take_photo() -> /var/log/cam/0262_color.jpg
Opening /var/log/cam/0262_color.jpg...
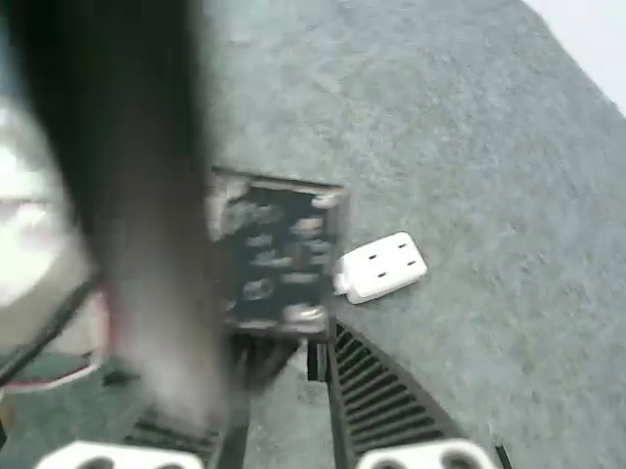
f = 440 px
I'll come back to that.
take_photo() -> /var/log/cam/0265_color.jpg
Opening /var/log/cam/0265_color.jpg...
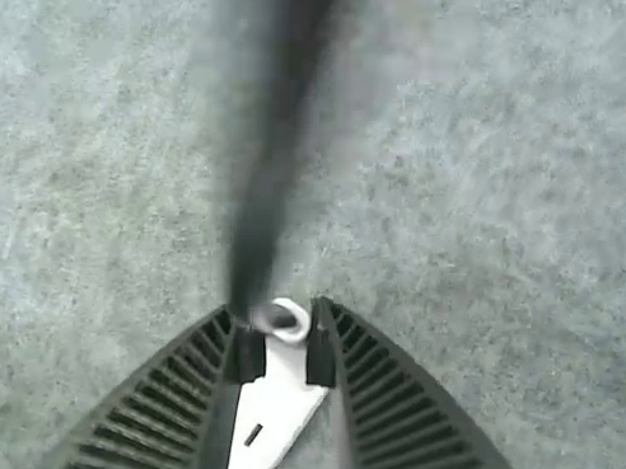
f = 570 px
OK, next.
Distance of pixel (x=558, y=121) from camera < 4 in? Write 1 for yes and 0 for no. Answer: 0
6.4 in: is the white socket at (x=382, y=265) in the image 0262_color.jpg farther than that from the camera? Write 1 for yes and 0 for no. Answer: 1
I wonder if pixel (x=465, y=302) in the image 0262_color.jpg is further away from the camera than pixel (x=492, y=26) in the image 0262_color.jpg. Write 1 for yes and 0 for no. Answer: 0
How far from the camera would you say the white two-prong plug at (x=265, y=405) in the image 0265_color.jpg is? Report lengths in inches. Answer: 5.9 in.
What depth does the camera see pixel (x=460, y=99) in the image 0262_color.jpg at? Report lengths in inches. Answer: 13.9 in.
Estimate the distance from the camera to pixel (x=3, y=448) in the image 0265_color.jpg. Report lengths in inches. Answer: 7.1 in.
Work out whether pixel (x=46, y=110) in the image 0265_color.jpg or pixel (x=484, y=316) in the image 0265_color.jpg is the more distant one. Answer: Pixel (x=46, y=110) in the image 0265_color.jpg.
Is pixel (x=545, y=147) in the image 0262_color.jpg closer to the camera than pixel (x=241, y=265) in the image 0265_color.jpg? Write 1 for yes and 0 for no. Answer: 0
